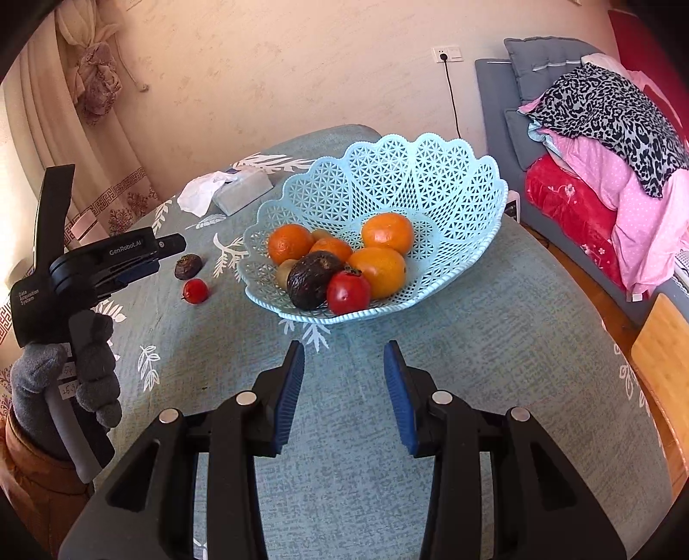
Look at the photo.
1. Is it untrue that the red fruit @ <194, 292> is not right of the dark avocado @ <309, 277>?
No.
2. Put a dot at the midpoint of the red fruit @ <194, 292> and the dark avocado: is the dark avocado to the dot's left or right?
Right.
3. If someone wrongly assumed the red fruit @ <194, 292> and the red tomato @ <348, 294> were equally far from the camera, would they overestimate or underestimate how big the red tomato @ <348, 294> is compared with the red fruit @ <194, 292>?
Overestimate.
